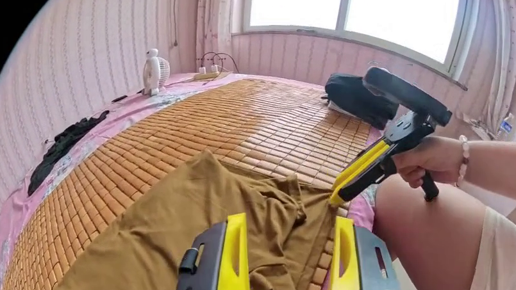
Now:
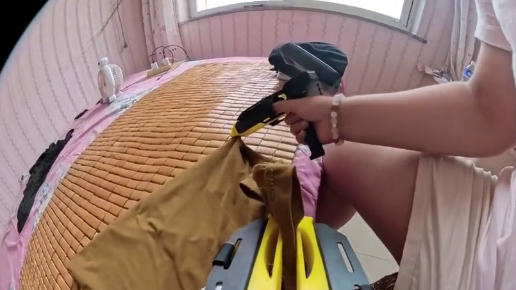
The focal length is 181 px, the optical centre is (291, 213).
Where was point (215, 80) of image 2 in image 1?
[264, 97]
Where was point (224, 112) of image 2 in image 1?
[276, 133]
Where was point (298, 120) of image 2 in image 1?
moved
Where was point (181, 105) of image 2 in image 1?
[227, 115]
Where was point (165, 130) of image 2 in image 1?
[208, 137]
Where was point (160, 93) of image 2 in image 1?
[206, 98]
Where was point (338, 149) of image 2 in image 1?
[398, 199]
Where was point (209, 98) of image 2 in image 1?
[259, 115]
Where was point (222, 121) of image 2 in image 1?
[273, 141]
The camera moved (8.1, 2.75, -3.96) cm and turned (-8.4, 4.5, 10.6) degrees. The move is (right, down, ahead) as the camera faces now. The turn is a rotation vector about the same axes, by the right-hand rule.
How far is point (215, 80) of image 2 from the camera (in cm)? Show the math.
In image 1: (264, 97)
Lens distortion: too large to triangulate
Depth by eye ≈ 71.9 cm
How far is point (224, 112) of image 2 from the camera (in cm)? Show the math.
In image 1: (276, 133)
Lens distortion: too large to triangulate
Depth by eye ≈ 51.7 cm
